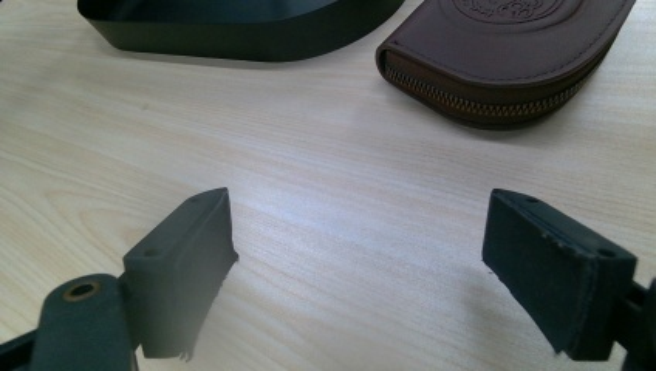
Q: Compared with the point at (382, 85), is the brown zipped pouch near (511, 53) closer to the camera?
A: yes
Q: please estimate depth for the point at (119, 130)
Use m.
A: 0.228 metres
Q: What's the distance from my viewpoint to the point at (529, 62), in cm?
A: 13.2 centimetres
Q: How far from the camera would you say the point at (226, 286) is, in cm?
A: 14.9 centimetres
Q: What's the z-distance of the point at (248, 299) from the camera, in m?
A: 0.143 metres
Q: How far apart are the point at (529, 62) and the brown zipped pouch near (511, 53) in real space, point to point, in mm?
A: 9 millimetres
